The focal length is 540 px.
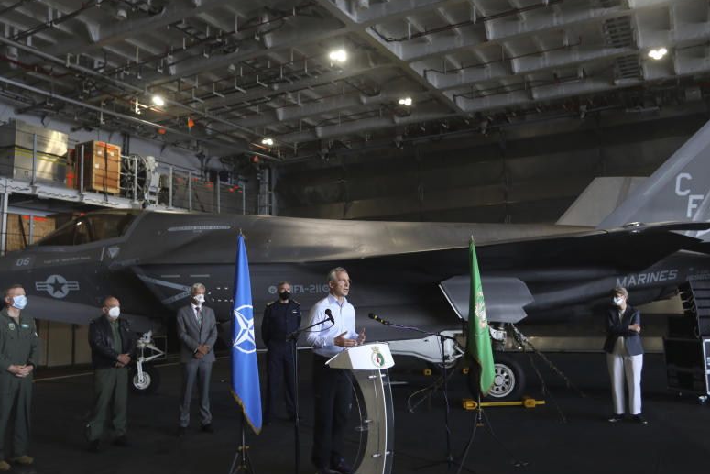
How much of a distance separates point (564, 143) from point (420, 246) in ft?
31.9

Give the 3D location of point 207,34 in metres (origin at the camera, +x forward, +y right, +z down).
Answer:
(12.01, -3.34, -4.58)

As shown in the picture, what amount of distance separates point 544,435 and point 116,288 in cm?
658

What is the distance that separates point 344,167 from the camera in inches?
801

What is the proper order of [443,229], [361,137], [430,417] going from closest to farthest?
[430,417] → [443,229] → [361,137]

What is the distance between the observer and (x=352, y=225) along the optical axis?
31.9 ft

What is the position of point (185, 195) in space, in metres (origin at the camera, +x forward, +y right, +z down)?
(16.60, -5.26, -1.28)

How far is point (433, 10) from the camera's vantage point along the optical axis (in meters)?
11.4

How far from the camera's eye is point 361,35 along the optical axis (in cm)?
1155

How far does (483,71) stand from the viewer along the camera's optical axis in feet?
46.4

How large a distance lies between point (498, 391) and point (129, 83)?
11490mm

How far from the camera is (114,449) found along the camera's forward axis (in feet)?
18.0

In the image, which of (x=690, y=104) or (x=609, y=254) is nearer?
(x=609, y=254)

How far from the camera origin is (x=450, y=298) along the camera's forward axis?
26.6 feet

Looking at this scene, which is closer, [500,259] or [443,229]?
[500,259]

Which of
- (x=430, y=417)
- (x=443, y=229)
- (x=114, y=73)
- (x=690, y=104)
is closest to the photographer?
(x=430, y=417)

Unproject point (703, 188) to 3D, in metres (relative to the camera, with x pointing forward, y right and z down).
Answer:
(9.13, 5.82, -0.82)

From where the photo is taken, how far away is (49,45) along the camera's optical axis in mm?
12356

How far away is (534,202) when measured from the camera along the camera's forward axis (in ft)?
56.4

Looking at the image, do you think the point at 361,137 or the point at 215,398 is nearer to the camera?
the point at 215,398

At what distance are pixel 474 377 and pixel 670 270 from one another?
6.40 m

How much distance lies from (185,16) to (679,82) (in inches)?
506

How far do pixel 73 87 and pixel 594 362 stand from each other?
15.1m
